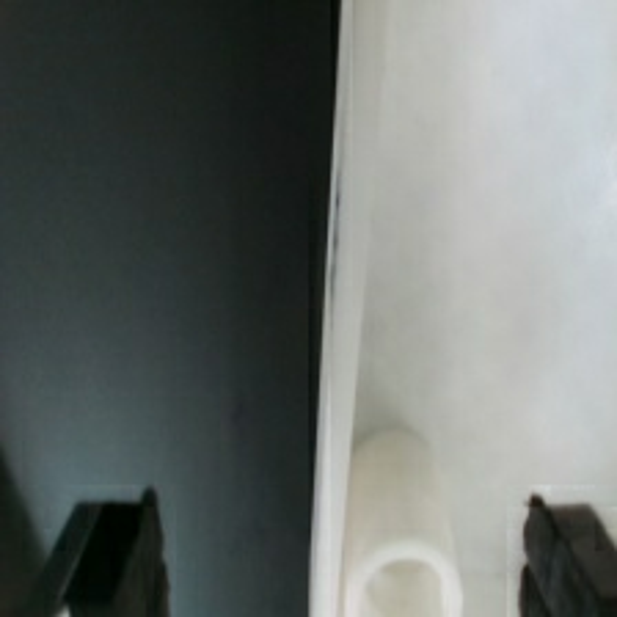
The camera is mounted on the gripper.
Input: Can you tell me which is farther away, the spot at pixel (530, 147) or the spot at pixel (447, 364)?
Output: the spot at pixel (447, 364)
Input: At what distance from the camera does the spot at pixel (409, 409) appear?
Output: 0.139 m
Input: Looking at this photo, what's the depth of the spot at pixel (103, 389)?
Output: 0.142 m
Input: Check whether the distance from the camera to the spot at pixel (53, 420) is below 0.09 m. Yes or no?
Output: no
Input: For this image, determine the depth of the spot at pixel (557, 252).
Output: 0.121 m
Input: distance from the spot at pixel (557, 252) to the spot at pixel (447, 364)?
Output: 0.035 m
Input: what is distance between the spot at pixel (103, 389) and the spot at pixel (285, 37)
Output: 0.088 m
